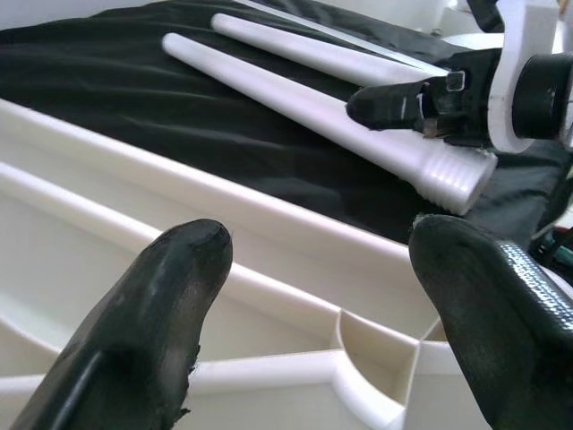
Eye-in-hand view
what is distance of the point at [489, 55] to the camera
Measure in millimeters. Its depth is about 200 mm.
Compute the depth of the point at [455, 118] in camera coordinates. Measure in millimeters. I'd estimate 219 mm.
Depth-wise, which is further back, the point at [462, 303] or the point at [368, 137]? The point at [368, 137] is further away.
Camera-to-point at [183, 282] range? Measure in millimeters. Close to 67 mm.
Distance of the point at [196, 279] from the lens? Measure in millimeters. About 74 mm.
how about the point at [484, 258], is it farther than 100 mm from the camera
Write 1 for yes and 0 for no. 0
